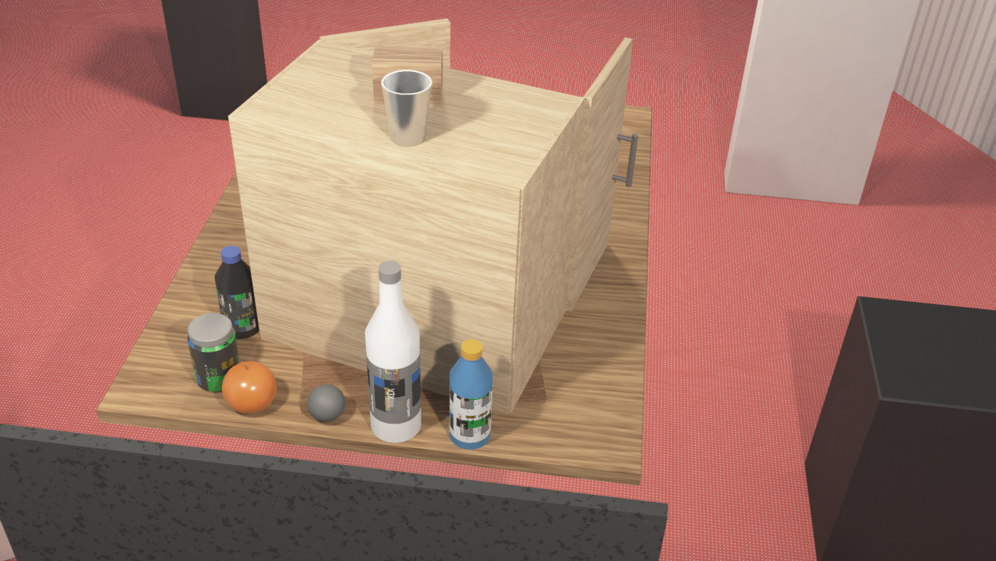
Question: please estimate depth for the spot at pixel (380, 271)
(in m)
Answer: The spot at pixel (380, 271) sits 1.42 metres from the camera.

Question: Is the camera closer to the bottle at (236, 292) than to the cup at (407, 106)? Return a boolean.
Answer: False

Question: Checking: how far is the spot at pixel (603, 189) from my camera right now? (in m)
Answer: The spot at pixel (603, 189) sits 1.81 metres from the camera.

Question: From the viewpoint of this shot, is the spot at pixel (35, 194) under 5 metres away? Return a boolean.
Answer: True

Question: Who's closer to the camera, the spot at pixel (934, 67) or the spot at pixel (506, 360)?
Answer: Looking at the spot at pixel (934, 67) and the spot at pixel (506, 360), what sits nearer the lens is the spot at pixel (506, 360).

